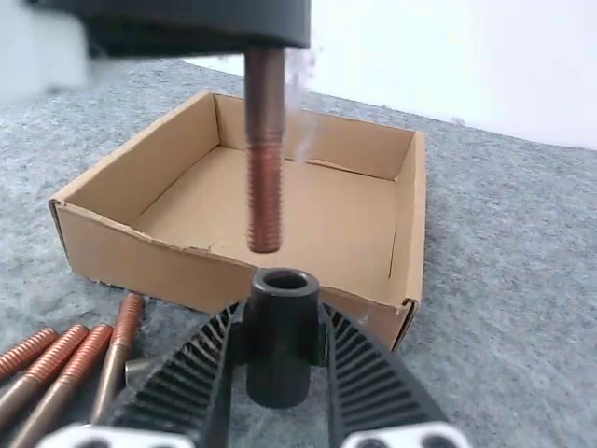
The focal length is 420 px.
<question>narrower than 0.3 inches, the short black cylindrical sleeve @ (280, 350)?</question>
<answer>no</answer>
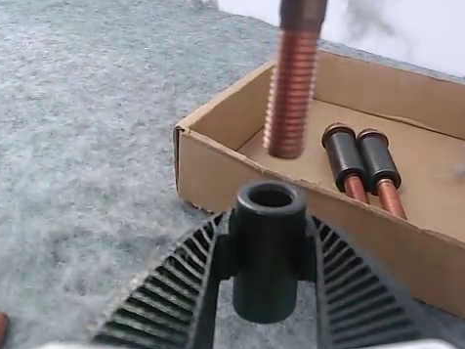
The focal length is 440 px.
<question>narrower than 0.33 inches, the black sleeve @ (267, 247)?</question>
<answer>no</answer>
